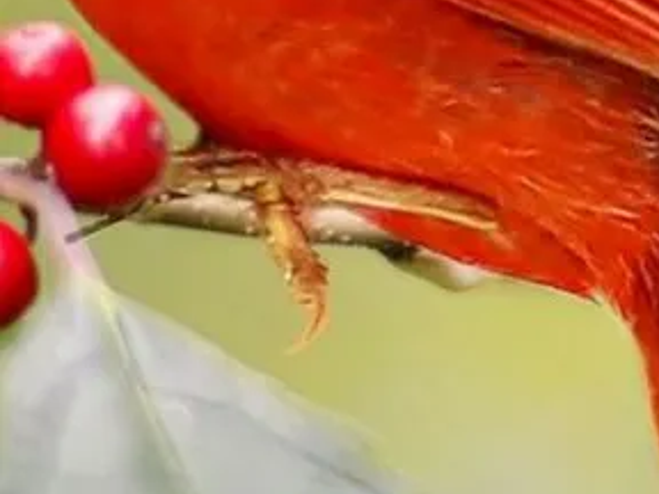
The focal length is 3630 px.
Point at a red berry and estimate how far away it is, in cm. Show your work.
Position in the image: (106, 147)
Edge pixels: (76, 204), (138, 94)
Apparent size = sqrt((138 - 76)**2 + (204 - 94)**2) = 126 px
Real size ~ 1.1 cm
Depth = focal length * real size / apparent size = 3630 * 1.1 / 126 = 31.7 cm
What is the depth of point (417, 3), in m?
0.325
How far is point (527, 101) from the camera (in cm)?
32.6
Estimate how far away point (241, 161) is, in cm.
32.7
